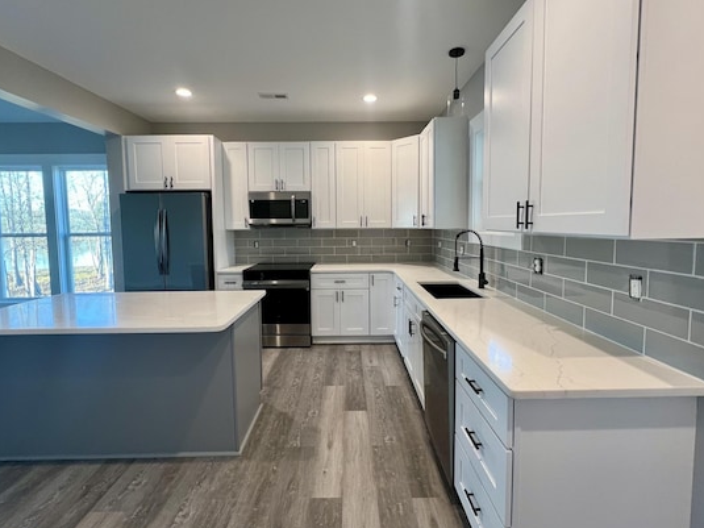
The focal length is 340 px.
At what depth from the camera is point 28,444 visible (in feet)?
6.87

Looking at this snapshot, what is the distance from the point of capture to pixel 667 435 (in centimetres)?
108

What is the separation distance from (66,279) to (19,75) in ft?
10.5

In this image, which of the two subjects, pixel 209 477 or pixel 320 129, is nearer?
pixel 209 477

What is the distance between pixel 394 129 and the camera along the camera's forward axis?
4304 mm

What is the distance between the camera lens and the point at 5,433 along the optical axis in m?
2.08

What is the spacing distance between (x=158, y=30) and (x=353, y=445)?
2.98 meters

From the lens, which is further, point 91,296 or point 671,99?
point 91,296

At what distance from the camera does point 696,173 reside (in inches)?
37.3

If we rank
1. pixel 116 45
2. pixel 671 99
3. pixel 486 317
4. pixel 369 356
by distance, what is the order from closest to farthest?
pixel 671 99, pixel 486 317, pixel 116 45, pixel 369 356

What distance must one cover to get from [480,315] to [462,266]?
61.5 inches

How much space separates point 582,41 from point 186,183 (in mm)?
3806

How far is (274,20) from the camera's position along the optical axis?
6.88 ft

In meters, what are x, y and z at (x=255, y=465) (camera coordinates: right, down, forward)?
(-0.56, 1.16, 2.04)

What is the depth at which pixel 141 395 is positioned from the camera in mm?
2055

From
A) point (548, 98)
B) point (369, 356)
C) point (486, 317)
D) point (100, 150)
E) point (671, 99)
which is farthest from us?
point (100, 150)

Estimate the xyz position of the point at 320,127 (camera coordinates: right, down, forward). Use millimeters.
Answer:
(-398, -1746, 4270)

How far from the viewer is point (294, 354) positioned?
371 centimetres

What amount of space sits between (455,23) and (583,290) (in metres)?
1.80

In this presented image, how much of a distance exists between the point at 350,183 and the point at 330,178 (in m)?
0.24

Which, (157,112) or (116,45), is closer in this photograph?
(116,45)

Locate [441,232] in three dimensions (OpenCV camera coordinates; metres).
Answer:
(1.07, -0.39, 4.08)

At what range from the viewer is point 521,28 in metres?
1.41
